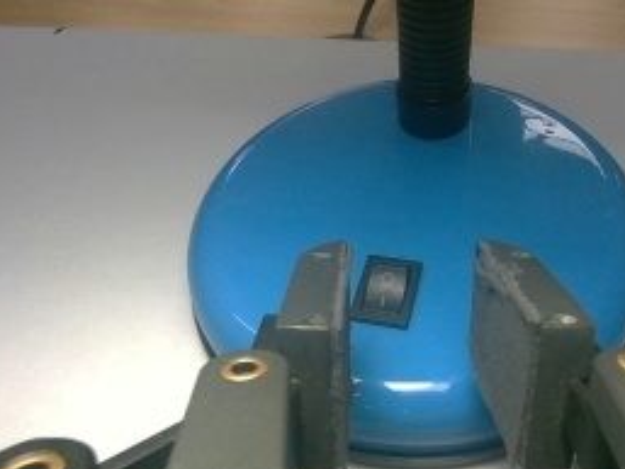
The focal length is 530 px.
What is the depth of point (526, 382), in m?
0.079
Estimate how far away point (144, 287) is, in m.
0.179
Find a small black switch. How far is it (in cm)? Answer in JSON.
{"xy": [383, 292], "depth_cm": 13.8}
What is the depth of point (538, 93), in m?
0.226
